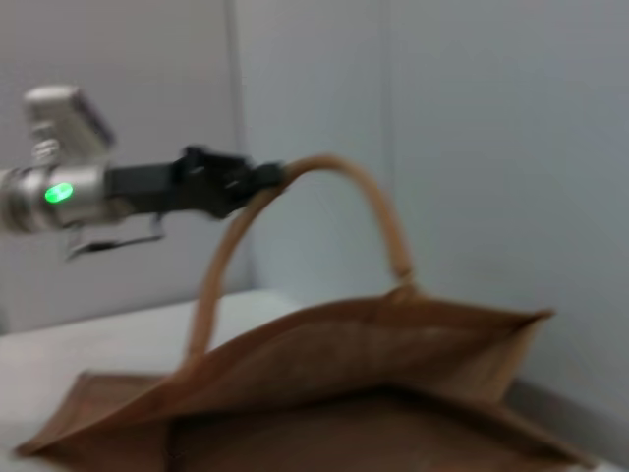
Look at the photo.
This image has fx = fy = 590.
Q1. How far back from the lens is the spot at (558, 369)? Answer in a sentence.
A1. I'd estimate 55.7 centimeters.

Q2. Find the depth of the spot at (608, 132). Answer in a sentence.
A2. Its depth is about 47.9 centimeters.

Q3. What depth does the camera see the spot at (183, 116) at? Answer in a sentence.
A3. The spot at (183, 116) sits about 103.6 centimeters away.

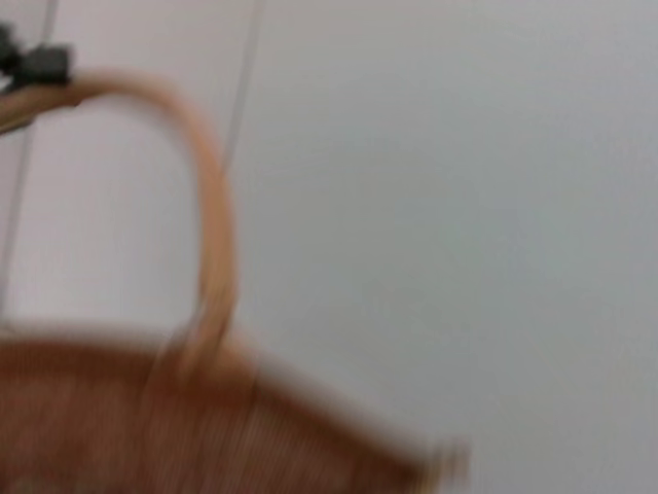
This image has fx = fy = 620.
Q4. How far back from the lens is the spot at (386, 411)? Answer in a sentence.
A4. I'd estimate 44.2 centimeters.

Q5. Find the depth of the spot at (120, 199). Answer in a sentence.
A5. Its depth is about 69.7 centimeters.

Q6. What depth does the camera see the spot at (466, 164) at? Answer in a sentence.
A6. The spot at (466, 164) sits about 41.2 centimeters away.

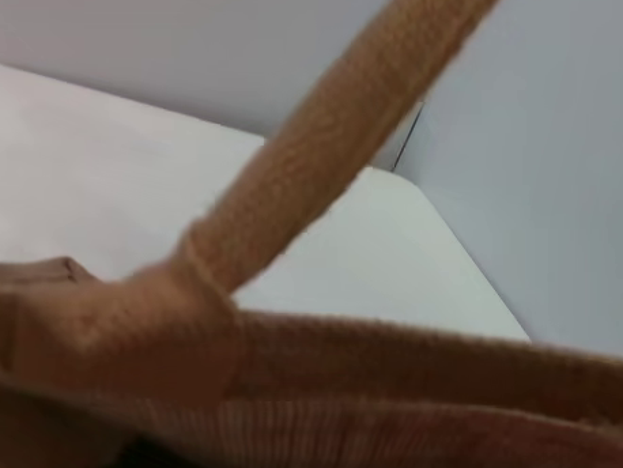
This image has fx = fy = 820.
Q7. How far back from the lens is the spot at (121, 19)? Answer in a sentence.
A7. I'd estimate 72.8 centimeters.

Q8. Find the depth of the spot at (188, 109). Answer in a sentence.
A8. Its depth is about 78.0 centimeters.

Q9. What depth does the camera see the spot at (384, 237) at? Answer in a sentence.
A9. The spot at (384, 237) sits about 69.2 centimeters away.

